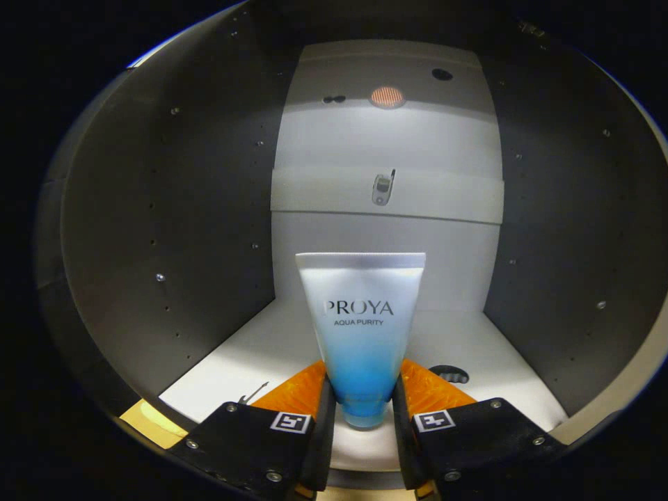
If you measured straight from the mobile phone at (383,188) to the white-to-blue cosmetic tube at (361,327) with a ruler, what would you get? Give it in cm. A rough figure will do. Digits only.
25
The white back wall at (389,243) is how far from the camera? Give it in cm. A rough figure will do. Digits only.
30
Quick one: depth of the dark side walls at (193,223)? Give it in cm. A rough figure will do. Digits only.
19
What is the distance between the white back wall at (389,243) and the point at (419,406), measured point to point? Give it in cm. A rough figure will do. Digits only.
25
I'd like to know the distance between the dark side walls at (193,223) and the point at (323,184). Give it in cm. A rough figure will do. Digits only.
18
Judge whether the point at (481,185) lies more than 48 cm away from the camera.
No.
